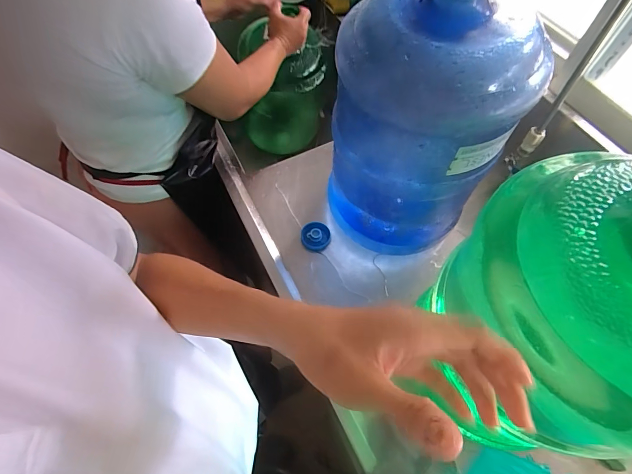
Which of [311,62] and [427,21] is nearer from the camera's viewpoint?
[427,21]

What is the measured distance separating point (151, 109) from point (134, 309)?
15.54 inches

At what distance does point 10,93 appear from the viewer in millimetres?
564

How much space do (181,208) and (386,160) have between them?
1.605 feet

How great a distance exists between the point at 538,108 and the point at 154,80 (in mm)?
659

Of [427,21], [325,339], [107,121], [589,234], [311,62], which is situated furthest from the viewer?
[311,62]

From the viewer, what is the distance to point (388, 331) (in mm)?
216

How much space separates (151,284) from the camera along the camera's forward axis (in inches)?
14.27

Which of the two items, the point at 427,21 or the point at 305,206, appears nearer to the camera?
the point at 427,21

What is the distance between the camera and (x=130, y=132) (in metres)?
0.618

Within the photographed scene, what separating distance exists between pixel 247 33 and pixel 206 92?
40.7 centimetres

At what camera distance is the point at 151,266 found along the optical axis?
37.3 centimetres

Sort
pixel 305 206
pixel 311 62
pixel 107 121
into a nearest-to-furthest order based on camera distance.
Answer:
1. pixel 107 121
2. pixel 305 206
3. pixel 311 62

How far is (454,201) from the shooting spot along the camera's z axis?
1.734 feet

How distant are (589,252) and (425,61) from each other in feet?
0.751

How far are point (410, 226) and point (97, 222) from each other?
43.4 centimetres

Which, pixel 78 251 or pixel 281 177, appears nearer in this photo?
pixel 78 251

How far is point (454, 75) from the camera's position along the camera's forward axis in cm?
35.5

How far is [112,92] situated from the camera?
1.770 feet

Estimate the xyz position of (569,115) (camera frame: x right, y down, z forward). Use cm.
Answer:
(48.0, -23.1, 67.8)

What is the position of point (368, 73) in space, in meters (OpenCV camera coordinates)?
(0.057, -0.180, 0.392)

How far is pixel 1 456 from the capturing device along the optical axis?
0.191m

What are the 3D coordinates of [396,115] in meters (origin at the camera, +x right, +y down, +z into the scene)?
(0.089, -0.135, 0.395)
